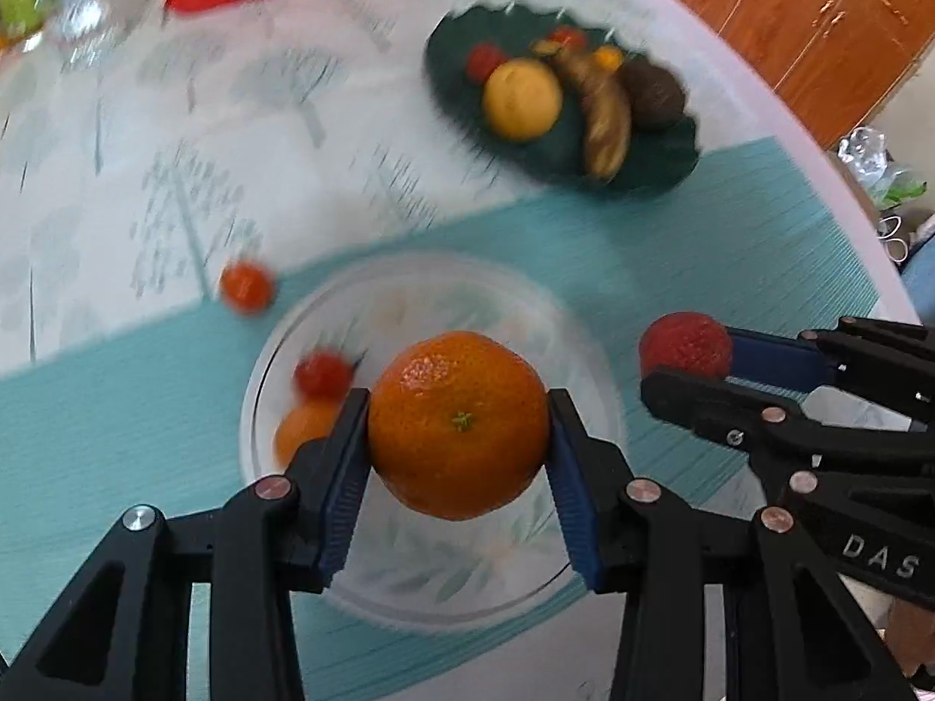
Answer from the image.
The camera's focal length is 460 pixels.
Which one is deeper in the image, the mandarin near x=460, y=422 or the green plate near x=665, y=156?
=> the green plate
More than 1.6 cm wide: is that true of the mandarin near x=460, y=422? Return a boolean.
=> true
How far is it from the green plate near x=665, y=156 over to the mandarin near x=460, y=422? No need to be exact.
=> 0.32 m
